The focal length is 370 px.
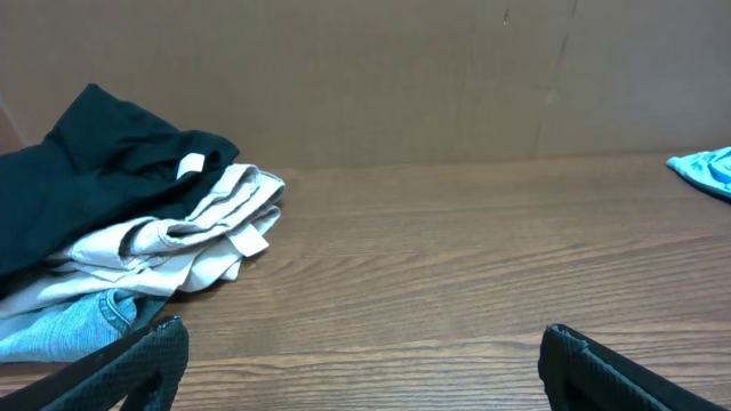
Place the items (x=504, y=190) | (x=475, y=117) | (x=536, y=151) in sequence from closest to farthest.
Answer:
(x=504, y=190) → (x=475, y=117) → (x=536, y=151)

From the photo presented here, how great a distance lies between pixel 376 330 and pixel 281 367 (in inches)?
3.26

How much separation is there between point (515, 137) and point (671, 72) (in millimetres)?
263

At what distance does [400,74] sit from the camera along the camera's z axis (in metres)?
0.549

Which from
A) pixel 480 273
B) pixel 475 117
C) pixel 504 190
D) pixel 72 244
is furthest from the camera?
pixel 475 117

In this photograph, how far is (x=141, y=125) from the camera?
0.426 m

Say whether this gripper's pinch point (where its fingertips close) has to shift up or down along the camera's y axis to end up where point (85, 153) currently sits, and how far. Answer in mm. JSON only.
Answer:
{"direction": "up", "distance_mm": 91}

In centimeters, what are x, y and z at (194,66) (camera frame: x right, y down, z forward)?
(-24.0, -19.5, 51.4)

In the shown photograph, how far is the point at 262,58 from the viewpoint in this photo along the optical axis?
51.8cm

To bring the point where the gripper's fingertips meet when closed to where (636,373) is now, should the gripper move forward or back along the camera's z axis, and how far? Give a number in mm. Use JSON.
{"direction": "back", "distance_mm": 29}

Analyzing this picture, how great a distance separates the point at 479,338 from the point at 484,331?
0.011m

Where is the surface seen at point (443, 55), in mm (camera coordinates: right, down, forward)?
(112, -221, 540)

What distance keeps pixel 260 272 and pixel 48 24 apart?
0.433 metres

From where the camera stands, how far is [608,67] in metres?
0.578

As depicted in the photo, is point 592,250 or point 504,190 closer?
point 592,250

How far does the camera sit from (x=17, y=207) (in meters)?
0.295

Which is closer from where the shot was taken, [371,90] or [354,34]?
[354,34]

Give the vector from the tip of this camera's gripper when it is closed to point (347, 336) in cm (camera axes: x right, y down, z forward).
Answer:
(-1.5, 7.6, 21.7)

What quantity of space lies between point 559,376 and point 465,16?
533 millimetres

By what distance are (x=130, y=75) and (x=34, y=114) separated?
0.159 meters

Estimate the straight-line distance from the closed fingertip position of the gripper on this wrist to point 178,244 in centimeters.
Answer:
26.6

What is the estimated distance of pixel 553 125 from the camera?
621mm

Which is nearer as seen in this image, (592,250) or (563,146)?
(592,250)

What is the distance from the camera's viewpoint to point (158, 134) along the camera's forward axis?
436 millimetres

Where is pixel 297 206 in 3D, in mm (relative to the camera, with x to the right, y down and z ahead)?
(-94, 0, 508)

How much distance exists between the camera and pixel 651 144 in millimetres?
665

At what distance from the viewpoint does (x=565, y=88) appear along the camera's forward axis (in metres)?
0.588
